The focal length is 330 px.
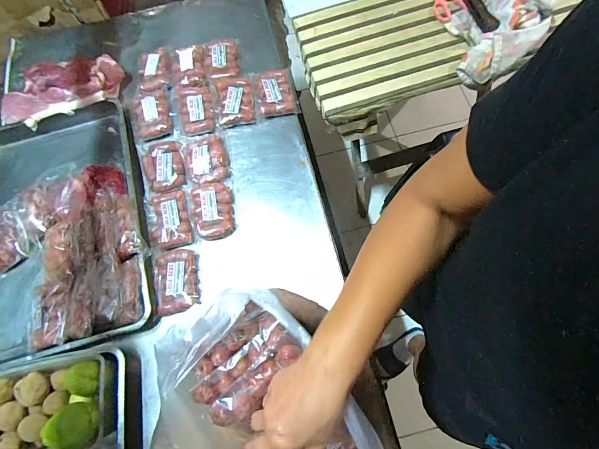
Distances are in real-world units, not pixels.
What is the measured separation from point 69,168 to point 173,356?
65.3 cm

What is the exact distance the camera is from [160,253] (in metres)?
0.735

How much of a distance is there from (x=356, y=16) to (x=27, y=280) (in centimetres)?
100.4

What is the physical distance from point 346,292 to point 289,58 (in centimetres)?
164.9

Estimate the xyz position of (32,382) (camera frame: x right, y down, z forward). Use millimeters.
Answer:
(-485, 289, 608)

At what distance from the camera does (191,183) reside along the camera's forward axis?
772 mm

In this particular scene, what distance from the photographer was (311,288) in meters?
0.712

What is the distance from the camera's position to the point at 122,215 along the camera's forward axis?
71.4cm

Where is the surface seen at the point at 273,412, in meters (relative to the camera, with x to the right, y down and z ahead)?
(-0.026, 0.190, 0.326)

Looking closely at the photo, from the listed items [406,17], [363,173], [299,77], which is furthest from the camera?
[299,77]

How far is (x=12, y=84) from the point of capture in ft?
3.172

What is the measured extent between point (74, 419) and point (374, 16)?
103.7cm

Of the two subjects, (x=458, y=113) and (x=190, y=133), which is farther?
(x=458, y=113)

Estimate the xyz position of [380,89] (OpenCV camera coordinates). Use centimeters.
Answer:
(18.6, -30.8, 75.0)

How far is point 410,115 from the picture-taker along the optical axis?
145.8 cm

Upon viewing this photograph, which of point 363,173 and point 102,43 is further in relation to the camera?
point 363,173

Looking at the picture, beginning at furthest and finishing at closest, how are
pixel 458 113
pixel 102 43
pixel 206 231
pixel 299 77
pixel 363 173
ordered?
pixel 299 77 > pixel 458 113 > pixel 363 173 > pixel 102 43 > pixel 206 231

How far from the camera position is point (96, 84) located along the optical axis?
82.5cm

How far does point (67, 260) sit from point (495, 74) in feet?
3.348

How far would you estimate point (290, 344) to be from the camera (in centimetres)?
40.7

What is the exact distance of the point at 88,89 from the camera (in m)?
0.821

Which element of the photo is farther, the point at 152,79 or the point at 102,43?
the point at 102,43

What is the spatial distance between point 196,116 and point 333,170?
0.749 meters
